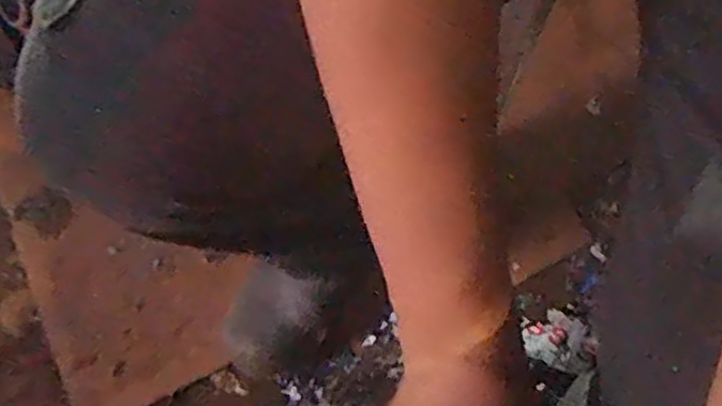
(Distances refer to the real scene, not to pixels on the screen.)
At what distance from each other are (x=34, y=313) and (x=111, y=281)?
0.101 meters

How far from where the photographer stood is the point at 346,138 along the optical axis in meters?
0.337

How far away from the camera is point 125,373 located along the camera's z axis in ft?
2.714

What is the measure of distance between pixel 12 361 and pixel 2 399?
0.042 metres

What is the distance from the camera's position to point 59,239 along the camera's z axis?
0.894 metres

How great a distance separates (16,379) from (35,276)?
122mm

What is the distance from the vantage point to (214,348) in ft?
2.726

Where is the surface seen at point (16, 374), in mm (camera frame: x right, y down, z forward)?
(-381, 191, 830)

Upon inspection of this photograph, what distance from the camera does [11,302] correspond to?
87.8 cm

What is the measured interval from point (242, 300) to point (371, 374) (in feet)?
0.511

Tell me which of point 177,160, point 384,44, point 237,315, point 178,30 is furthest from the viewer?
point 237,315

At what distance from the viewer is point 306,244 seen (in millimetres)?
645

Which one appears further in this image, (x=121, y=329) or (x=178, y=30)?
(x=121, y=329)

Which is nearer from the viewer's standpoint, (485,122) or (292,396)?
(485,122)

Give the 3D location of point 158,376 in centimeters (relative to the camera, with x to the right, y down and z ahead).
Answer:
(-22.6, 19.6, 82.5)

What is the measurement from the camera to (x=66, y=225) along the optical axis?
89.7 centimetres

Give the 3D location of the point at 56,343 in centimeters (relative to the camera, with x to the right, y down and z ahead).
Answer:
(-34.2, 15.9, 84.0)

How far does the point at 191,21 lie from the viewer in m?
0.408

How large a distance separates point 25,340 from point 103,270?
0.114 meters

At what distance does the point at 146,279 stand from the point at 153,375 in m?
0.111

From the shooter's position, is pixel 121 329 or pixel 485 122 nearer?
pixel 485 122

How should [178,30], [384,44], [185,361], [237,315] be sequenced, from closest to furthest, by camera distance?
[384,44] → [178,30] → [237,315] → [185,361]

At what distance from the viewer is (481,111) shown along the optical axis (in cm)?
33.0
